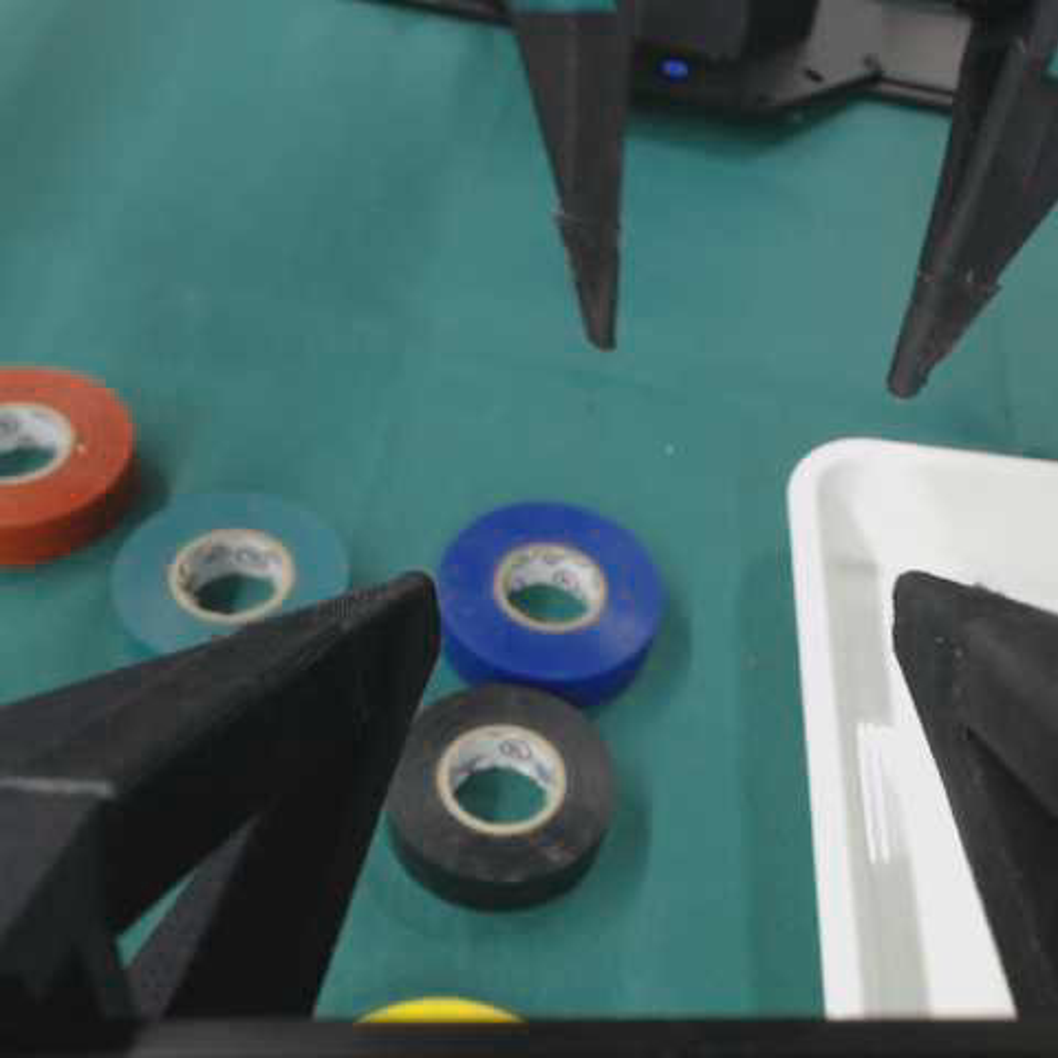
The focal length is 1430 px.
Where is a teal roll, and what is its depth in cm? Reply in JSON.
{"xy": [217, 563], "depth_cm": 44.8}
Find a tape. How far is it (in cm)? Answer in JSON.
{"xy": [532, 545], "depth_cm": 46.7}
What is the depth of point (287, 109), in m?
0.62
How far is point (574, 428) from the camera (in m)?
0.53
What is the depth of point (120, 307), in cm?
52.4
